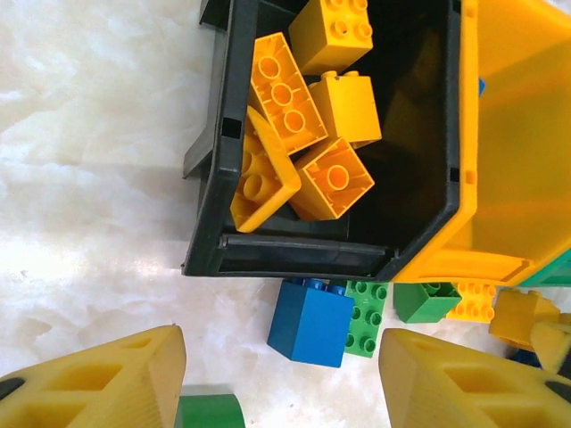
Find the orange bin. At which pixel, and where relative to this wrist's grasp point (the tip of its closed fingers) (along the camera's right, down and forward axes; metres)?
(508, 178), offset (0.171, -0.063, 0.166)

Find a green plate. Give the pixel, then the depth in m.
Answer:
[366, 316], 0.214 m

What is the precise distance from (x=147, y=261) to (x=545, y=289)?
0.35 metres

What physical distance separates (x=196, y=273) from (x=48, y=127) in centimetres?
10.1

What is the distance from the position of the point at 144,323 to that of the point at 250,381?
6.9cm

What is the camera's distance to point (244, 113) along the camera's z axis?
0.13 m

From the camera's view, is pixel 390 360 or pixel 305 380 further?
pixel 305 380

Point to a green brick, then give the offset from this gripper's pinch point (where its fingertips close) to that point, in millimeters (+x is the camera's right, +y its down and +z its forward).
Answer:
(426, 301), offset (94, 20, 130)

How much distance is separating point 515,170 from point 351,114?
5.77 inches

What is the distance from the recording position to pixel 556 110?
9.27 inches

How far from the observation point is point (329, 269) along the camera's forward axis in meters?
0.19

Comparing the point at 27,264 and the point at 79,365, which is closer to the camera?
the point at 79,365

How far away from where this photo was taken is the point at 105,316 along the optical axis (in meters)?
0.17

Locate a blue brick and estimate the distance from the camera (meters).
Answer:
(312, 321), 0.185 meters

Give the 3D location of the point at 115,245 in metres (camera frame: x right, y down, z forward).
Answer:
(-0.083, 0.014, 0.177)

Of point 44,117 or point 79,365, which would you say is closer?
point 79,365

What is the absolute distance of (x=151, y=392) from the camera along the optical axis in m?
0.07

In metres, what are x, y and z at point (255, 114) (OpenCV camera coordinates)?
(-0.012, -0.053, 0.181)

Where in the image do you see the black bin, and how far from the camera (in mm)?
[426, 134], 181 mm

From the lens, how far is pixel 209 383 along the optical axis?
0.19 metres

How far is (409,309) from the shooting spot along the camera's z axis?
0.23 meters

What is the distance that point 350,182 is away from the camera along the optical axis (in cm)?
19.0
